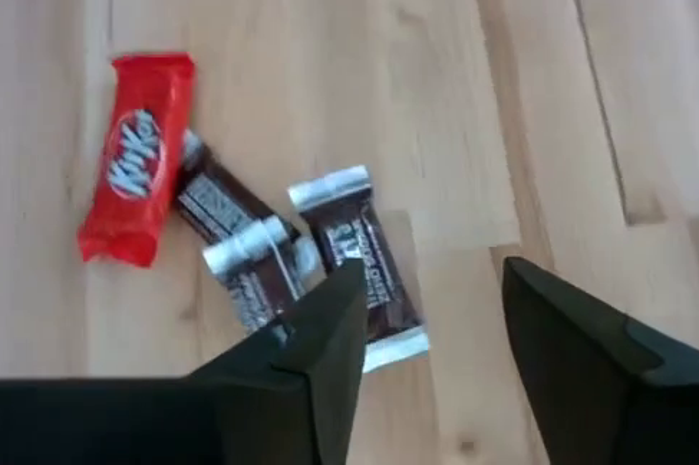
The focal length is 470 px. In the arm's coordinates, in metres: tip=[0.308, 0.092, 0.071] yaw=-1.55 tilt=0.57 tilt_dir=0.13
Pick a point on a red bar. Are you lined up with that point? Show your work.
Red bar: at (138, 157)
Where the gripper would land: (442, 291)
Gap right in the picture: about -0.117 m
Gap up in the picture: about 0.050 m
Picture right, in the arm's axes = (cos(yaw), sin(yaw)) = (cos(-1.55), sin(-1.55)) = (0.021, -1.000)
Picture up, in the arm's axes = (-sin(yaw), cos(yaw)) = (1.000, 0.021)
Move = gap right * picture right + gap up * picture up = -0.117 * (0.021, -1.000) + 0.050 * (1.000, 0.021) = (0.048, 0.118) m
Goal = tip + move = (0.308, 0.092) + (0.048, 0.118) = (0.356, 0.210) m
Length of the move = sqrt(0.048^2 + 0.118^2) = 0.127 m
Lined up (within 0.02 m)? 0.127 >= 0.02, so no
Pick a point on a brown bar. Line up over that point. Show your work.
Brown bar: at (382, 284)
Where the gripper would land: (442, 291)
Gap right in the picture: about -0.023 m
Gap up in the picture: about 0.002 m
Picture right, in the arm's axes = (cos(yaw), sin(yaw)) = (cos(-1.55), sin(-1.55)) = (0.021, -1.000)
Picture up, in the arm's axes = (-sin(yaw), cos(yaw)) = (1.000, 0.021)
Move = gap right * picture right + gap up * picture up = -0.023 * (0.021, -1.000) + 0.002 * (1.000, 0.021) = (0.002, 0.023) m
Goal = tip + move = (0.308, 0.092) + (0.002, 0.023) = (0.310, 0.115) m
Length of the move = sqrt(0.002^2 + 0.023^2) = 0.023 m
Lined up before moving (within 0.02 m)? 0.023 >= 0.02, so no
